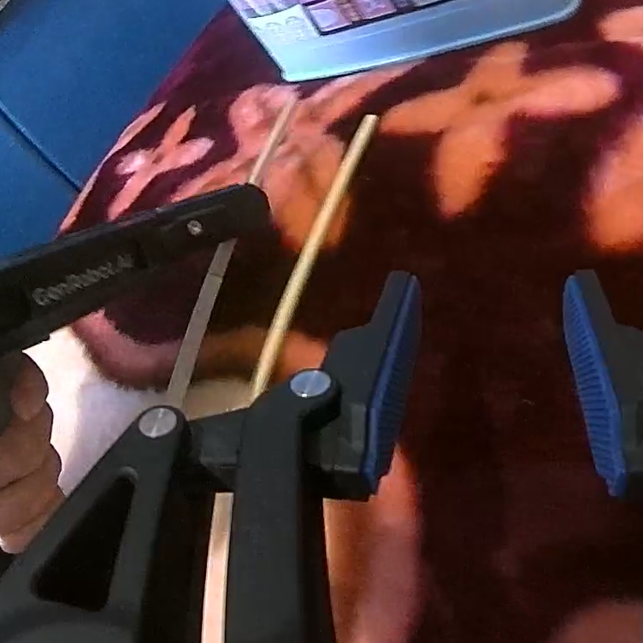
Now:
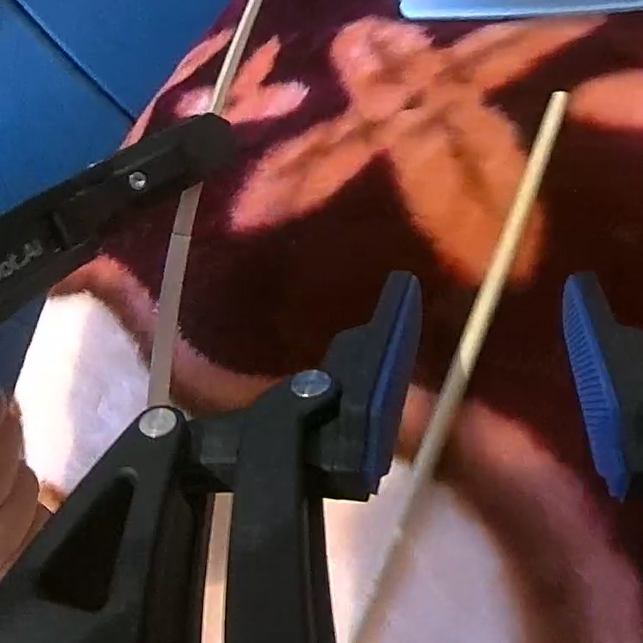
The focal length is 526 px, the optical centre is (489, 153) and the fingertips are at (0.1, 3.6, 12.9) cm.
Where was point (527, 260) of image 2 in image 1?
[338, 233]
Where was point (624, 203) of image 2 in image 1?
[403, 183]
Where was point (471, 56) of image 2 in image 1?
[322, 101]
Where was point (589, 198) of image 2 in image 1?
[381, 184]
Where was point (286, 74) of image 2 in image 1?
[198, 133]
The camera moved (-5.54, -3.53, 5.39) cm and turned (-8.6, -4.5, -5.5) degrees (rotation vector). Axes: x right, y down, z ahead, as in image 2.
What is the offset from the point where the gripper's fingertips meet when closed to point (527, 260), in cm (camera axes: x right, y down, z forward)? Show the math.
Match in image 1: (338, 233)
Lens distortion: small
Corrected for the turn = (338, 233) rotated by (8.6, 4.5, 5.5) degrees = (380, 140)
Parallax in x = 380 - 527 = -147 px
Pixels from centre = 380 - 489 = -109 px
Depth = (focal length * move right - pixels from centre * move ahead) / parallax = (526 * (-5.54) - (-109) * 5.39) / (-147) = (-2914.04 - (-587.51)) / (-147) = -2326.53 / (-147) = 15.8 cm
Right of the camera = (x - centre x) * depth / focal length = (527 - 489) * 15.8 / 526 = 1.1 cm
Down from the camera = (y - centre y) * depth / focal length = (260 - 153) * 15.8 / 526 = 3.2 cm
From the fingertips = (right, down, depth) - fingertips = (1.1, 3.2, 15.8) - (0.1, 3.6, 12.9) = (1.0, -0.4, 2.9) cm
If I closed now, would that point be between the fingertips? no
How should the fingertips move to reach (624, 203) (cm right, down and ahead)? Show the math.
Match in image 1: (403, 183)
Lens distortion: small
Corrected for the turn = (403, 183) rotated by (8.6, 4.5, 5.5) degrees = (446, 98)
Parallax in x = 446 - 624 = -178 px
Pixels from centre = 446 - 489 = -43 px
Depth = (focal length * move right - pixels from centre * move ahead) / parallax = (526 * (-5.54) - (-43) * 5.39) / (-178) = (-2914.04 - (-231.77)) / (-178) = -2682.27 / (-178) = 15.1 cm
Right of the camera = (x - centre x) * depth / focal length = (624 - 489) * 15.1 / 526 = 3.9 cm
Down from the camera = (y - centre y) * depth / focal length = (203 - 153) * 15.1 / 526 = 1.4 cm
From the fingertips = (right, down, depth) - fingertips = (3.9, 1.4, 15.1) - (0.1, 3.6, 12.9) = (3.8, -2.2, 2.2) cm
If I closed now, would that point be between the fingertips? no
